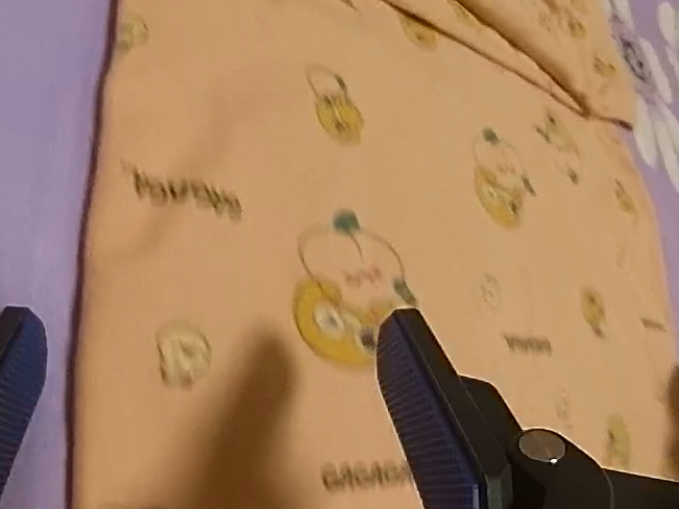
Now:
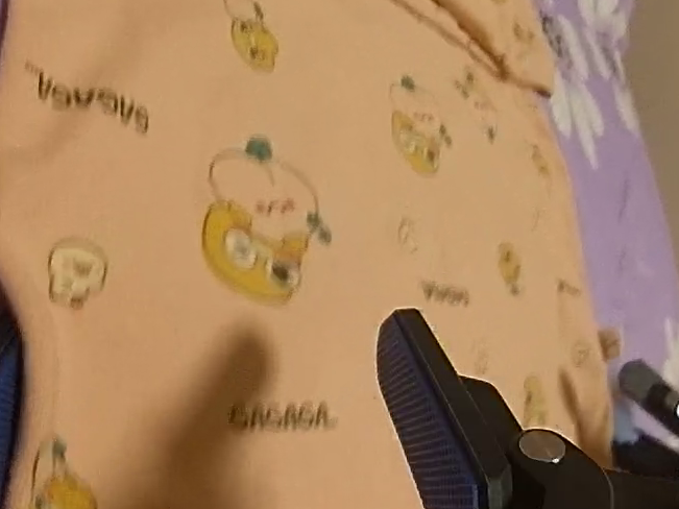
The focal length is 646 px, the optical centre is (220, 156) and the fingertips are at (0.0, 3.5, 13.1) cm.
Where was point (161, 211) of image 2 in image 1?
[254, 291]
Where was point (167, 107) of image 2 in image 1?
[257, 192]
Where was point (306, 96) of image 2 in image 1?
[390, 163]
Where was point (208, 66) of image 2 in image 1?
[294, 145]
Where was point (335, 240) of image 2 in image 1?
[420, 303]
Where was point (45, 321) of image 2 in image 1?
[153, 400]
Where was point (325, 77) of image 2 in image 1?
[409, 141]
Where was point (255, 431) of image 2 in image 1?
[346, 489]
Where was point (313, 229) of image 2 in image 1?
[399, 295]
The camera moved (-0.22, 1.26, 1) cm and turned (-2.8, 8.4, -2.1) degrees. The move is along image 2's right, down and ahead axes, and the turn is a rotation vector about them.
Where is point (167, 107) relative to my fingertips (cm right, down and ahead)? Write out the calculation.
Same point in image 1: (257, 192)
Lens distortion: small
Without the rotation = (257, 192) rotated by (2.8, -8.4, 2.1) degrees = (161, 160)
Parallax in y = 160 − 107 = 53 px
Pixels from centre = 160 − 156 = 4 px
Depth = (focal length × move down − pixels from centre × move ahead) ÷ parallax = (646 × 1.26 − 4 × 1) ÷ 53 = (813.96 − 4) ÷ 53 = 809.96 ÷ 53 = 15.3 cm
Right of the camera = (x − centre x) × depth ÷ focal length = (167 − 220) × 15.3 ÷ 646 = -1.3 cm
Down from the camera = (y − centre y) × depth ÷ focal length = (107 − 156) × 15.3 ÷ 646 = -1.2 cm
Offset = (right, down, depth) − fingertips = (-1.3, -1.2, 15.3) − (0.0, 3.5, 13.1) = (-1.3, -4.7, 2.2) cm
Between the fingers? no
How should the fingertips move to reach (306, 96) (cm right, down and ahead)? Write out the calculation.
Same point in image 1: (390, 163)
Lens distortion: small
Without the rotation = (390, 163) rotated by (2.8, -8.4, 2.1) degrees = (292, 136)
Parallax in y = 136 − 96 = 40 px
Pixels from centre = 136 − 156 = -20 px
Depth = (focal length × move down − pixels from centre × move ahead) ÷ parallax = (646 × 1.26 − (-20) × 1) ÷ 40 = (813.96 − (-20)) ÷ 40 = 833.96 ÷ 40 = 20.8 cm
Right of the camera = (x − centre x) × depth ÷ focal length = (306 − 220) × 20.8 ÷ 646 = 2.8 cm
Down from the camera = (y − centre y) × depth ÷ focal length = (96 − 156) × 20.8 ÷ 646 = -1.9 cm
Offset = (right, down, depth) − fingertips = (2.8, -1.9, 20.8) − (0.0, 3.5, 13.1) = (2.8, -5.4, 7.7) cm
Between the fingers? no
